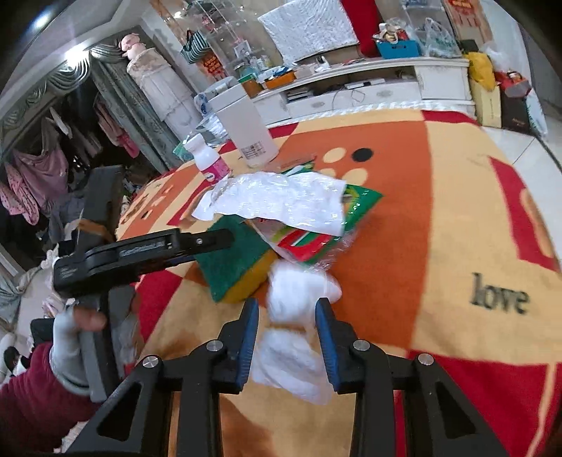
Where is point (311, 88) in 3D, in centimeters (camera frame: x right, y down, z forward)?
(24.0, -132.9, 141.7)

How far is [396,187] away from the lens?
18.8 centimetres

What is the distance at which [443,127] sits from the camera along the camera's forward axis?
214 mm

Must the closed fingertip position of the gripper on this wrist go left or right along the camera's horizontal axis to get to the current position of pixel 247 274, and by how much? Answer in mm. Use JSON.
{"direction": "left", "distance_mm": 29}

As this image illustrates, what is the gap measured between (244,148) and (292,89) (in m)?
1.610

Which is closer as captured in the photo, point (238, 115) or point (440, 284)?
point (440, 284)

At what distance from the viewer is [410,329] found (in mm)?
114

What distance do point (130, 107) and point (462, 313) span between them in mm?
2816

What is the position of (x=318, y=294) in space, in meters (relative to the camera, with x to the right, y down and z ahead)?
(0.023, 0.029, 0.135)

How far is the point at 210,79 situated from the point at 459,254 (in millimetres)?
2662

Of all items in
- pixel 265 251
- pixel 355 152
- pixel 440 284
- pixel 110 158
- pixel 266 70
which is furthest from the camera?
pixel 110 158

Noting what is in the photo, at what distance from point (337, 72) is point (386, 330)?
1.714 m

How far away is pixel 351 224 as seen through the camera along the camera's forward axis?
0.530 feet

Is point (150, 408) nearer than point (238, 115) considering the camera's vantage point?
Yes

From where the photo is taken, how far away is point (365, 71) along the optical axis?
113.4cm

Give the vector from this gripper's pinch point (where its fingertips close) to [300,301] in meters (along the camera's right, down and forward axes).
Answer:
(0.010, -0.004, 0.007)

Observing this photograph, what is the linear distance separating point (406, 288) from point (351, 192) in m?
0.091

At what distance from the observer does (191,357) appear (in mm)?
69

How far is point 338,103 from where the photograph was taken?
1.363 metres

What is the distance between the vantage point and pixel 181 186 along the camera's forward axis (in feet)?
1.727

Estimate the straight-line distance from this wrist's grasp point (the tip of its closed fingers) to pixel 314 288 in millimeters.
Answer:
24

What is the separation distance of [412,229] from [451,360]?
0.107 m

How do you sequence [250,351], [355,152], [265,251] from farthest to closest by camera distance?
[355,152] → [265,251] → [250,351]

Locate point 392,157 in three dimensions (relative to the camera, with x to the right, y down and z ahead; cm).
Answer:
(13.1, -11.0, 21.9)

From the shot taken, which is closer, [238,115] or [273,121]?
[238,115]

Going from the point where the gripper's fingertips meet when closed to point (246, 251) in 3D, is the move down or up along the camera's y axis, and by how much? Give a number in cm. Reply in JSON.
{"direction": "up", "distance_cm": 3.5}

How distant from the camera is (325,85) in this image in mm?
1361
